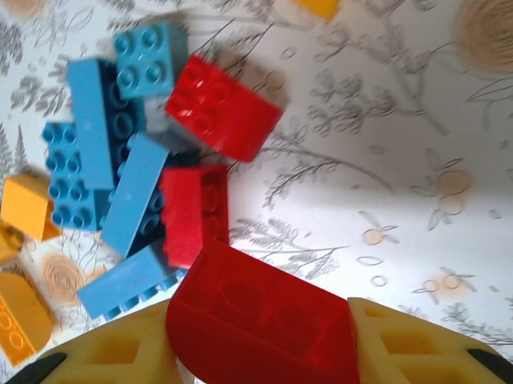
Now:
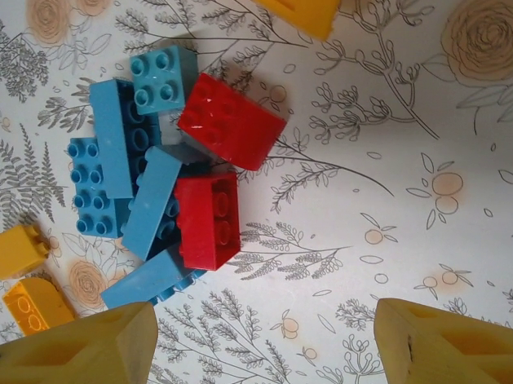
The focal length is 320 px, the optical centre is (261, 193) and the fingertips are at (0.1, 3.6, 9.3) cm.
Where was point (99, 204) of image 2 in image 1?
[77, 194]
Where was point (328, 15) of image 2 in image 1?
out of view
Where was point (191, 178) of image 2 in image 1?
[178, 169]
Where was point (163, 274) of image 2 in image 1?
[145, 272]
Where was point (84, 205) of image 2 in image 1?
[60, 196]
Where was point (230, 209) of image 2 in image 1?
[219, 204]
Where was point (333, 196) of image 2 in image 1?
[330, 192]
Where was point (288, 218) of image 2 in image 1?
[282, 214]
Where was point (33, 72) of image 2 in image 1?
[6, 48]
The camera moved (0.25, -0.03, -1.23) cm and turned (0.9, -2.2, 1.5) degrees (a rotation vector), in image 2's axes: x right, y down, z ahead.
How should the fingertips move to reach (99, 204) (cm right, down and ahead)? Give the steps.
Match in image 1: (77, 194)
Lens distortion: small
Corrected for the turn = (77, 194) rotated by (-0.9, 2.2, -1.5) degrees = (93, 204)
Shift in x = 93 - 99 = -6 px, too small to triangulate
Depth ≈ 19.7 cm
Right of the camera = (x - centre x) × depth / focal length = (99 - 261) × 19.7 / 320 = -10.0 cm
Down from the camera = (y - centre y) × depth / focal length = (204 - 193) × 19.7 / 320 = 0.7 cm
Offset = (right, down, depth) - fingertips = (-10.0, 0.7, 19.7) - (0.1, 3.6, 9.3) = (-10.1, -2.9, 10.4) cm
Is that point where the fingertips would close? no
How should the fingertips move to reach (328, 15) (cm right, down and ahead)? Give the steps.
Match in image 1: out of view, so can't triangulate
Depth ≈ 11.9 cm
Right of the camera = (x - centre x) × depth / focal length = (328 - 261) × 11.9 / 320 = 2.5 cm
Down from the camera = (y - centre y) × depth / focal length = (15 - 193) × 11.9 / 320 = -6.6 cm
Offset = (right, down, depth) - fingertips = (2.5, -6.6, 11.9) - (0.1, 3.6, 9.3) = (2.4, -10.2, 2.6) cm
Is that point where the fingertips would close? no
